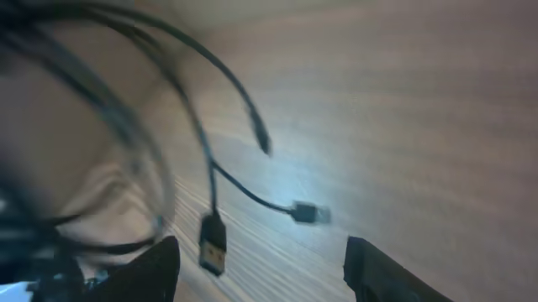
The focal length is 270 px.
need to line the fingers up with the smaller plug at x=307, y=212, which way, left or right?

right

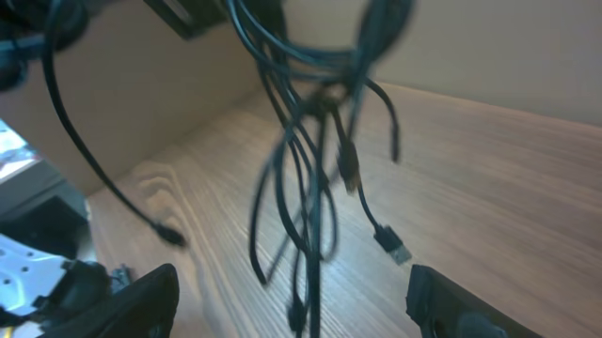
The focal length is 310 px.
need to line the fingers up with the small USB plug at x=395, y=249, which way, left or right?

right

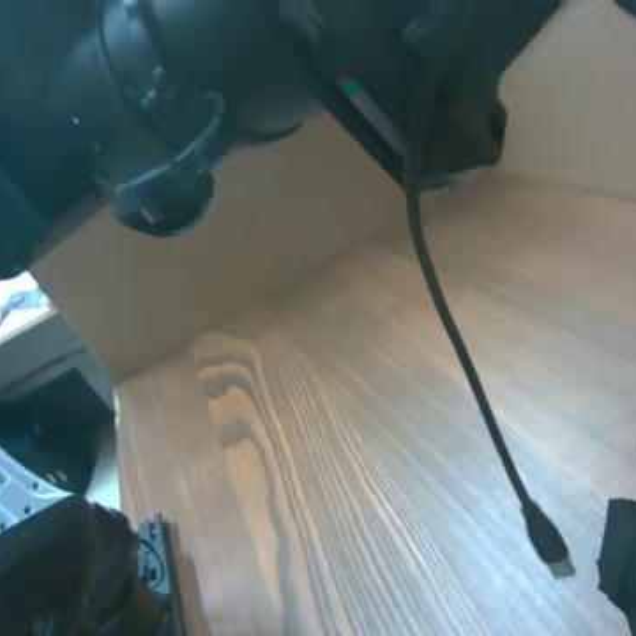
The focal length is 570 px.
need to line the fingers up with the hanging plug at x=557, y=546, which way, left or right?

right

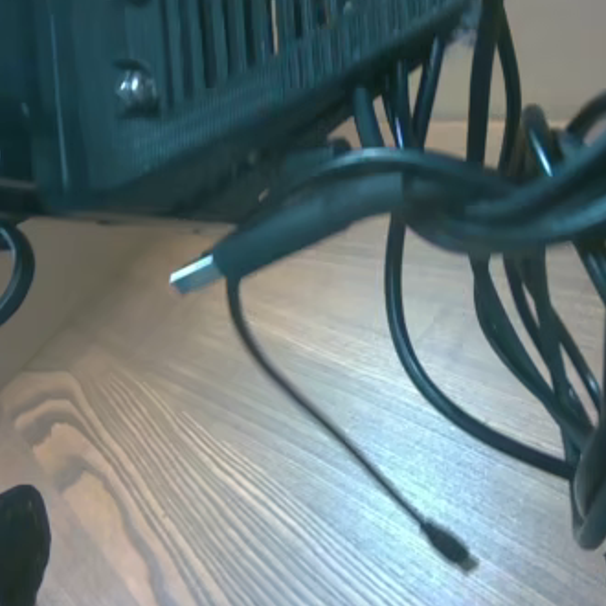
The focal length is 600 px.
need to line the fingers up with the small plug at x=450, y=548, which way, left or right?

right

